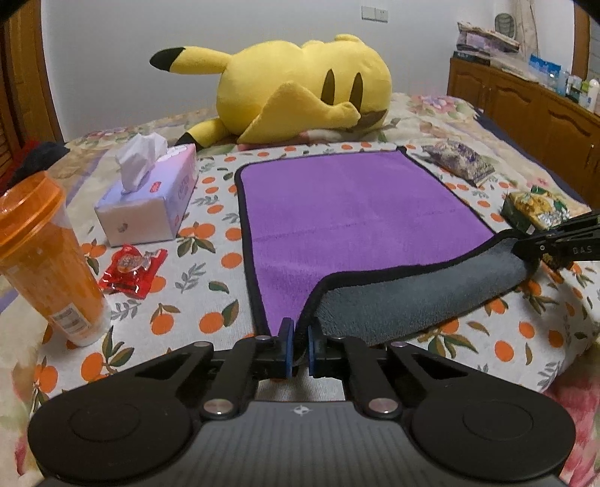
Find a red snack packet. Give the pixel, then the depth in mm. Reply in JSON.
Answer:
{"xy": [133, 270], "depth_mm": 231}

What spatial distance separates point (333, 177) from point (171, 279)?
252mm

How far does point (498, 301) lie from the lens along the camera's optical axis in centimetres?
21.7

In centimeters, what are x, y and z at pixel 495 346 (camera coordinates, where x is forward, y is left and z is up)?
(18.3, -15.9, -7.1)

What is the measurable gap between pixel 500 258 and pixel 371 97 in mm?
434

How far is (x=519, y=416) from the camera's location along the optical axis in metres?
0.044

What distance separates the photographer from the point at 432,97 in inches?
33.25

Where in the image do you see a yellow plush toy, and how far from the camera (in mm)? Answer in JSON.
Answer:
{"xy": [300, 90], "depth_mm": 406}

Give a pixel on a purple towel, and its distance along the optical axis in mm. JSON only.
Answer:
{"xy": [356, 210], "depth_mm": 314}

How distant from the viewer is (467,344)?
0.187 meters

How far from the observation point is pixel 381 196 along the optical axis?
1.109ft

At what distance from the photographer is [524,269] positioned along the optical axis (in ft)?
0.726

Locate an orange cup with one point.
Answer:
[45,259]

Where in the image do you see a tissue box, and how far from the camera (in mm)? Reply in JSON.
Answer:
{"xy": [150, 195], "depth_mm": 247}

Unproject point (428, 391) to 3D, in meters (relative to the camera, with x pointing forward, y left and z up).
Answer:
(0.062, -0.033, -0.035)

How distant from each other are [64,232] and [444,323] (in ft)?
0.972

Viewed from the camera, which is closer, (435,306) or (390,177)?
(435,306)

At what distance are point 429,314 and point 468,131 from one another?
29.64 inches

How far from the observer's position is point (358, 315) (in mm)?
176

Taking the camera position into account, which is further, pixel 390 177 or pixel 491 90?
pixel 491 90

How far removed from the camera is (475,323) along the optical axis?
0.201m

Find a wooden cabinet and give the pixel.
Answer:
(525, 101)

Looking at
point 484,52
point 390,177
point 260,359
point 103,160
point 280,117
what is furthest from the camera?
point 484,52
